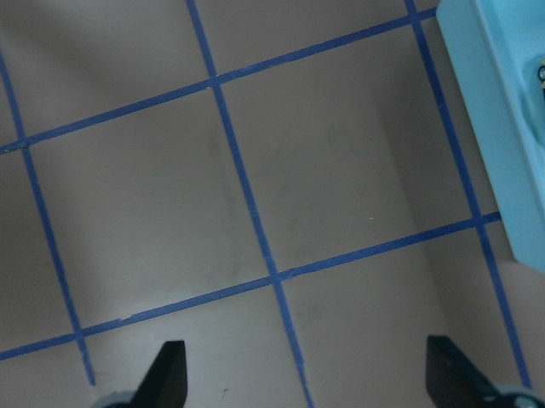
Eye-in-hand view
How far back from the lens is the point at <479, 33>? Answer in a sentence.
The estimated depth of the point at <479, 33> from the camera is 35.7cm.
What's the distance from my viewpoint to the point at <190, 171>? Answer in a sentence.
Looking through the camera, the point at <190, 171> is about 46.1cm away.
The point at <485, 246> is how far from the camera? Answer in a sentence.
From the lens, the point at <485, 246> is about 44.3cm away.
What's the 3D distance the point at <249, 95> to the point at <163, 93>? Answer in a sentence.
The vector from the point at <249, 95> to the point at <163, 93> has a length of 10.1cm.
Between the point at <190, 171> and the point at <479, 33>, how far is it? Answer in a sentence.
Measured point to point, the point at <479, 33> and the point at <190, 171> are 32.7cm apart.
